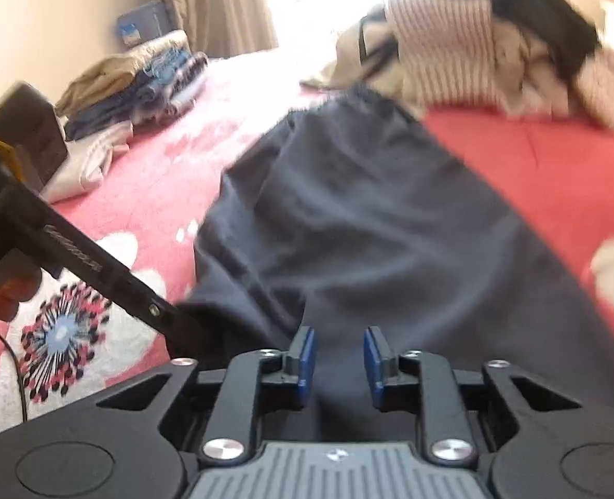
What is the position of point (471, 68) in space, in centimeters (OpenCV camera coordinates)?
(20.9, -23.6, 43.1)

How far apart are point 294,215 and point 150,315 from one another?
0.146 meters

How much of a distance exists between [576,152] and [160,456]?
0.468 meters

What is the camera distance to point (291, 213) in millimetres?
303

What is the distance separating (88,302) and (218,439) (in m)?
0.337

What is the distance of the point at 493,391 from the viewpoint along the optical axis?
0.245ft

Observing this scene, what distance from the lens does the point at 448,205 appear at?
0.298 meters

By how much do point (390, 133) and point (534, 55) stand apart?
233 mm

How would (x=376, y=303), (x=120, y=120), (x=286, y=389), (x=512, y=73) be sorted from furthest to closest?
1. (x=120, y=120)
2. (x=512, y=73)
3. (x=376, y=303)
4. (x=286, y=389)

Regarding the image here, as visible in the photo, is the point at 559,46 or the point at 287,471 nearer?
the point at 287,471

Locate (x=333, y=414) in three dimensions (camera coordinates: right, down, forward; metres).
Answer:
(0.012, 0.078, 0.173)

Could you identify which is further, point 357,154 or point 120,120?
point 120,120

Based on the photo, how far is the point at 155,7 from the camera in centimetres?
151.9

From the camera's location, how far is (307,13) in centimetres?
204.9

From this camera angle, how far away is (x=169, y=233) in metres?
0.396

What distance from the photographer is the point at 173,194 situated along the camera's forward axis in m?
0.460

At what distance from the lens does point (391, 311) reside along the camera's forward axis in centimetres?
22.9

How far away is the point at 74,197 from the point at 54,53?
1306 millimetres

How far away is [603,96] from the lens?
0.371 metres

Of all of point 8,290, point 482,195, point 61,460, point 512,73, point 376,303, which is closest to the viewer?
point 61,460

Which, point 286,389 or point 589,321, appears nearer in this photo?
point 286,389

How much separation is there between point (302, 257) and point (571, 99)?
413 millimetres

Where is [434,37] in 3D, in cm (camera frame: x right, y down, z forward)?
(16.4, -28.3, 43.9)
